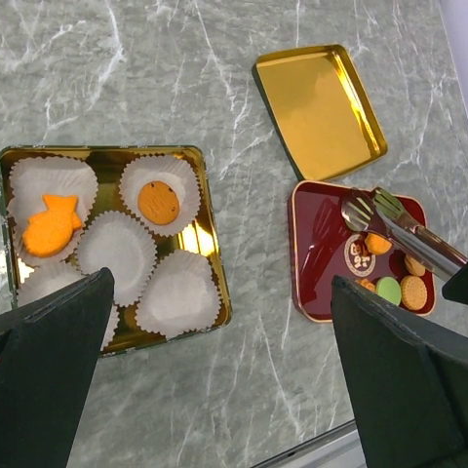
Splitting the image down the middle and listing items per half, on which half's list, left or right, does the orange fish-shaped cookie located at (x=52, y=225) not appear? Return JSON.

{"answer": "right"}

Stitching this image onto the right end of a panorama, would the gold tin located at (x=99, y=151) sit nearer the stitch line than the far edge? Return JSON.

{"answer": "yes"}

